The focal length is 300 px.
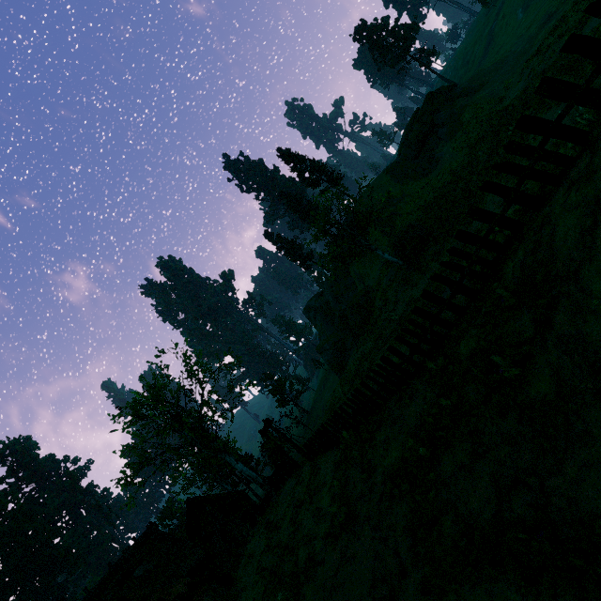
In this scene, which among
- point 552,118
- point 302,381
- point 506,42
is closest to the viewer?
point 552,118

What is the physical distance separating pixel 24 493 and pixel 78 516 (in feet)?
42.5

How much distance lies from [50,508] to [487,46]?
127468mm

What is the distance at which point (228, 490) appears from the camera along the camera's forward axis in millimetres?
44781

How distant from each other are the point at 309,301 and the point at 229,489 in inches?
1364

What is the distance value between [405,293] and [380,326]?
14.1 feet

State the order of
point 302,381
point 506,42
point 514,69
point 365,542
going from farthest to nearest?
point 302,381, point 506,42, point 514,69, point 365,542

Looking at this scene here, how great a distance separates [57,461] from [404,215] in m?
97.3

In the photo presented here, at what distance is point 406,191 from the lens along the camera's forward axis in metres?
37.4

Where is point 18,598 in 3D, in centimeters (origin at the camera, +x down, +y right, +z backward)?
(5519, -5224, -5562)

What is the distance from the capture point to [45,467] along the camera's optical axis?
241 feet

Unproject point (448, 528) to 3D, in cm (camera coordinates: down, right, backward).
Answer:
(493, 320, -650)

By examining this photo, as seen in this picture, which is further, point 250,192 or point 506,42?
point 250,192

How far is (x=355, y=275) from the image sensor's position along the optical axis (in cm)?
4731

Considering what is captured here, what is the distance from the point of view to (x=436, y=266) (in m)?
20.0

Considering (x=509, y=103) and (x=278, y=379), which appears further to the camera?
(x=278, y=379)

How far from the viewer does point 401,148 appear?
38.8 m

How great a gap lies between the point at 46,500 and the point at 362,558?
92558mm

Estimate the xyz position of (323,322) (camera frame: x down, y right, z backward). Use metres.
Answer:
(3.93, 4.10, -53.56)

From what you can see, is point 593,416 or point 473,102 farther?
point 473,102

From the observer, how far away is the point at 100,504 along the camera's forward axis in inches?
2616

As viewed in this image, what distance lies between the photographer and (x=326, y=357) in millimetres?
42219

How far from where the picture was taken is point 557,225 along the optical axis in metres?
5.32
